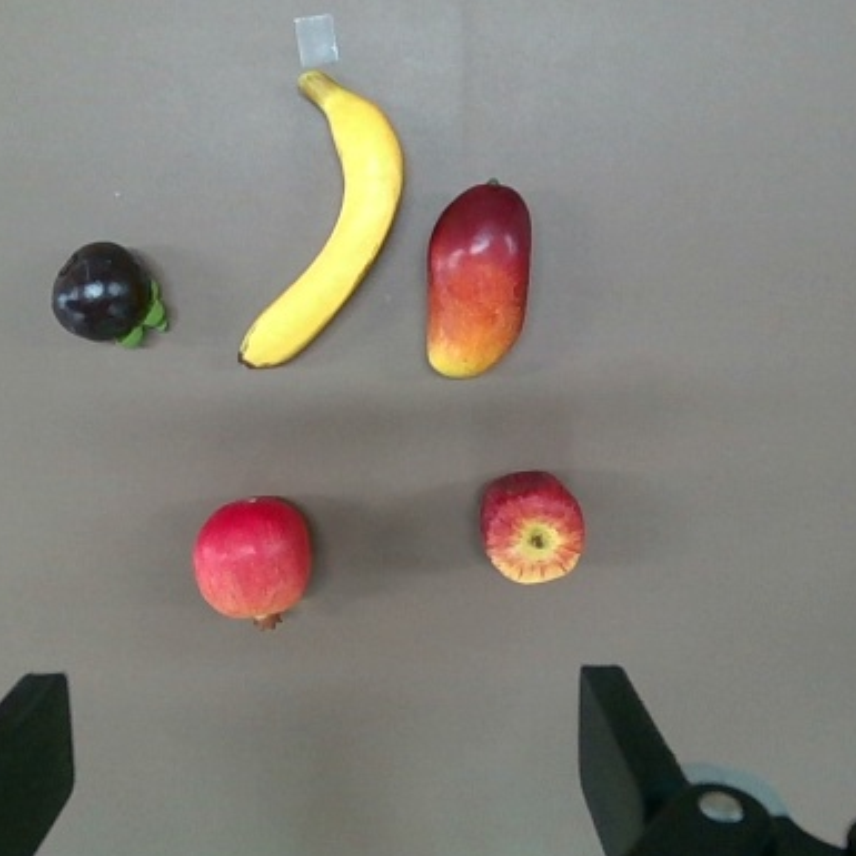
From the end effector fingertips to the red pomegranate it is 39 cm.
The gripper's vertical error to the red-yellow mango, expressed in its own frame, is 8 cm up.
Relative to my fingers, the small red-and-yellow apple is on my right.
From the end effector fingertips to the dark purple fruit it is 41 cm.
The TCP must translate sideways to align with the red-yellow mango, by 6 cm to the right.
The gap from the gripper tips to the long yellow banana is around 39 cm.
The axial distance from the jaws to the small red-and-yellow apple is 36 cm.
